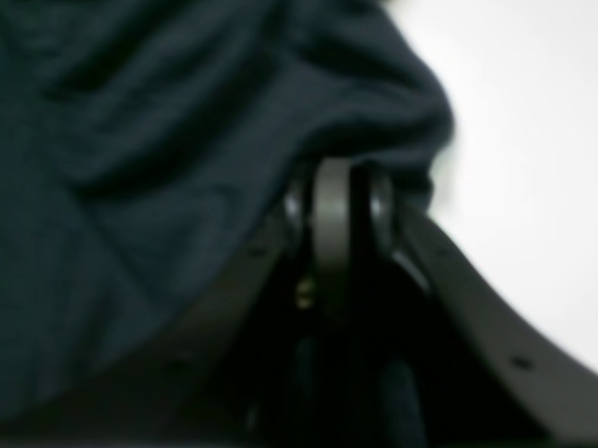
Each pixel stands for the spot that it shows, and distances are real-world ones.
Say how far the point at 485,305 is from the point at 496,227. 34 mm.
Say how far the point at 209,346 is from the point at 535,70. 99 mm.
Say how far the point at 554,12 is from the point at 596,125. 32 mm.
How far is the point at 496,227 from me, looking through this camera? 93 mm.
